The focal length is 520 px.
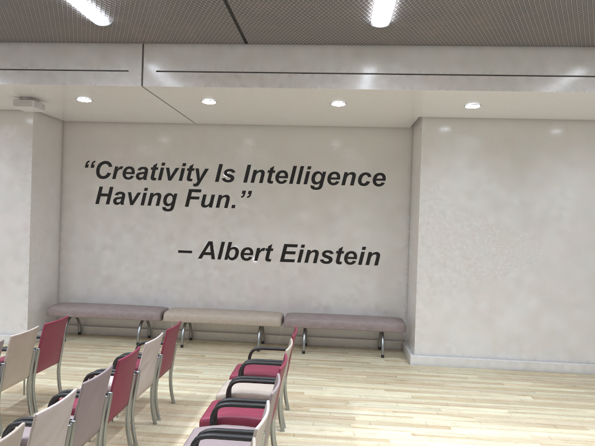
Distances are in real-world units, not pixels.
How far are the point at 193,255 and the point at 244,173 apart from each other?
5.17 feet

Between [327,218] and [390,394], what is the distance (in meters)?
3.12

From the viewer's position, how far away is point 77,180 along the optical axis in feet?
28.0

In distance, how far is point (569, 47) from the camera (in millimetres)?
5670

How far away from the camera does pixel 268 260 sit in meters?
8.32

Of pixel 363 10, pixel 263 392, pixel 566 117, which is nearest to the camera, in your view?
pixel 263 392

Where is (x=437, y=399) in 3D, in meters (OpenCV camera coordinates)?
(1.59, 2.01, 5.87)

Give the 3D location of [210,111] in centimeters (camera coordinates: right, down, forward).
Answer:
(-124, -159, 735)

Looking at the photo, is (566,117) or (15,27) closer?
(15,27)

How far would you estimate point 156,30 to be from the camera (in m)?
5.57

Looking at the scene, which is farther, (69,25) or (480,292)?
(480,292)

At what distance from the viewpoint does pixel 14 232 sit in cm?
774

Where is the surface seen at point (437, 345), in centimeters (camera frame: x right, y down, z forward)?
(199, 174, 730)

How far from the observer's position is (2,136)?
7744 mm

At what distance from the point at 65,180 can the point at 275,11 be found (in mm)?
5278

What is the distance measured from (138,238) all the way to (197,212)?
1077mm

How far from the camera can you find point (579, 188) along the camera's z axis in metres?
7.15

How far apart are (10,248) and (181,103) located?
3.52 m

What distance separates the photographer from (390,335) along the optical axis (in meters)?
8.19

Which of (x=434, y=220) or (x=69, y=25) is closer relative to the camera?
(x=69, y=25)

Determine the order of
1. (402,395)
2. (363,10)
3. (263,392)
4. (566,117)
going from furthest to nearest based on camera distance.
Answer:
1. (566,117)
2. (402,395)
3. (363,10)
4. (263,392)

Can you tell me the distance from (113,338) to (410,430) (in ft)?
17.1

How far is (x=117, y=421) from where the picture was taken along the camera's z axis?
16.3ft
